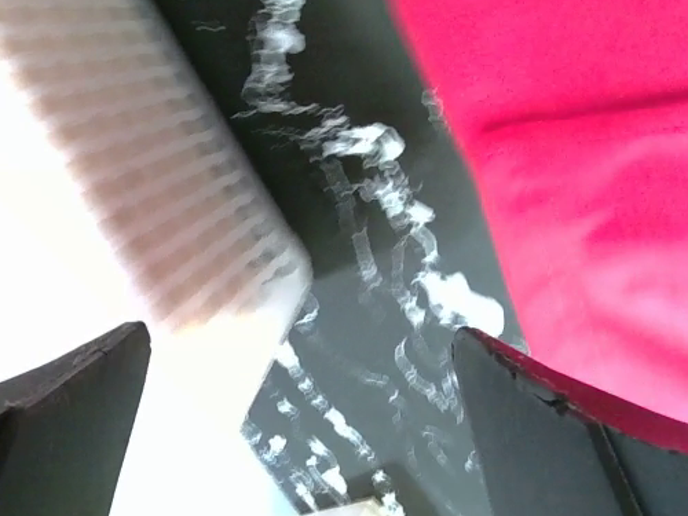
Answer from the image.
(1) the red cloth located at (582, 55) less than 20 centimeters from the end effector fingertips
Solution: yep
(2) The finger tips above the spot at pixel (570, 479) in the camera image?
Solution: yep
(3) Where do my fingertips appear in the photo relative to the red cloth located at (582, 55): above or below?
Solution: below
